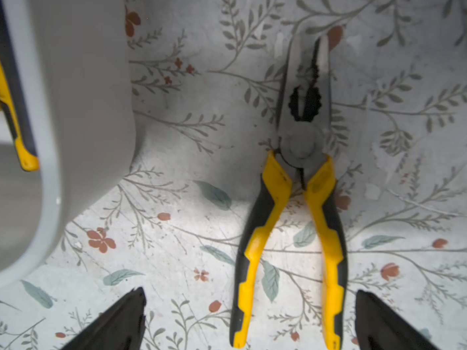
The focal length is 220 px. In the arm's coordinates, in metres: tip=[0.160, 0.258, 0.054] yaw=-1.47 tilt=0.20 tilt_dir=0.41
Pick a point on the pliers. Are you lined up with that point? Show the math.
Pliers: at (300, 162)
Spot straight below the gripper: (257, 259)
Offset right in the image ≈ 0.020 m
Offset up in the image ≈ 0.052 m
Image right, in the arm's axes = (cos(yaw), sin(yaw)) = (cos(-1.47), sin(-1.47)) = (0.101, -0.995)
Image up, in the arm's axes = (-sin(yaw), cos(yaw)) = (0.995, 0.101)
Move = offset right × image right + offset up × image up = 0.020 × (0.101, -0.995) + 0.052 × (0.995, 0.101) = (0.054, -0.015) m
Target = tip + move = (0.160, 0.258) + (0.054, -0.015) = (0.214, 0.243) m
Distance to move = √(0.054² + (-0.015)²) = 0.056 m
Lined up (within 0.02 m)? 0.056 ≥ 0.02, so no
